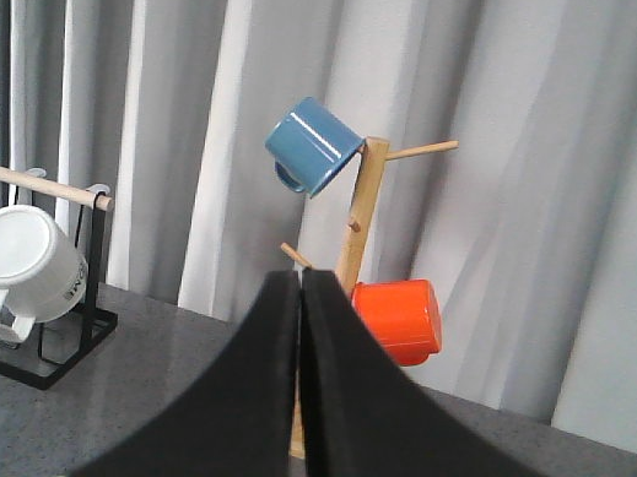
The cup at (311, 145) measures 0.071 m across.
